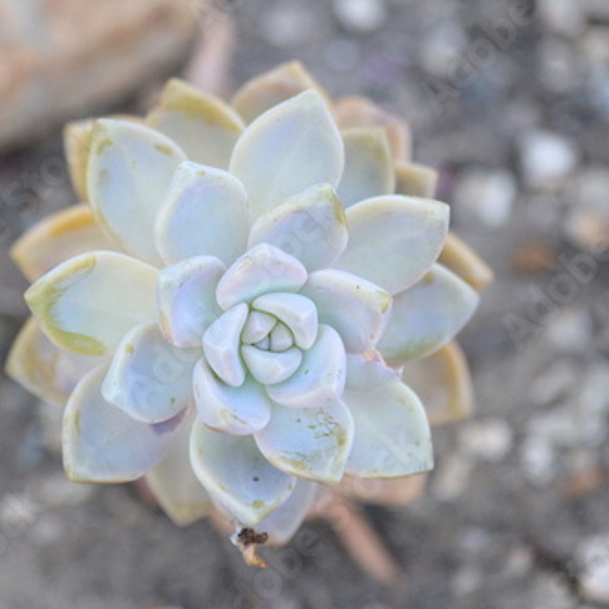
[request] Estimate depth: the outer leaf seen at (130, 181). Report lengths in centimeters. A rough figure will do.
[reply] 29
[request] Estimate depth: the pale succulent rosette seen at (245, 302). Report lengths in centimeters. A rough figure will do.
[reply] 27
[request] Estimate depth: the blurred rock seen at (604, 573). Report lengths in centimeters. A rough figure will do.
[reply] 38
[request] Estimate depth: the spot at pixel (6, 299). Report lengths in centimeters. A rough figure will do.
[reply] 38
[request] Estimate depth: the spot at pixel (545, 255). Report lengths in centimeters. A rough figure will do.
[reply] 39
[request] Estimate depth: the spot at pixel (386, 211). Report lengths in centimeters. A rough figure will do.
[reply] 28
